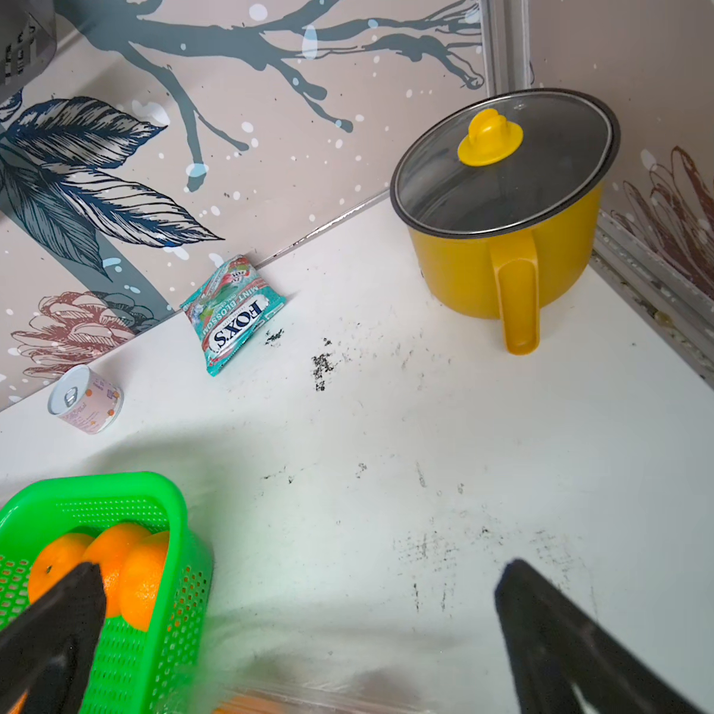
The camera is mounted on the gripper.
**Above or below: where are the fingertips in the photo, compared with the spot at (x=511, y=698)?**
Above

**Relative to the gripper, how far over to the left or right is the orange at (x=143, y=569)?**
Left: 13.4 centimetres

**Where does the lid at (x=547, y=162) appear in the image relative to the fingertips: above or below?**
Above

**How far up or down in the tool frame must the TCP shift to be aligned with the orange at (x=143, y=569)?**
Down: 21.4 centimetres

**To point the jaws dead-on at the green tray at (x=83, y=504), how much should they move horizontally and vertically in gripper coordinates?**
Left: 22.6 centimetres, then down: 22.6 centimetres

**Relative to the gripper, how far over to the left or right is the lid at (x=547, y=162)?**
Right: 18.6 centimetres

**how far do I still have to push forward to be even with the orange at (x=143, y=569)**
16.2 centimetres

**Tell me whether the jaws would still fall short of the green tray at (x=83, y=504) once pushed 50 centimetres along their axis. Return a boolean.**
False

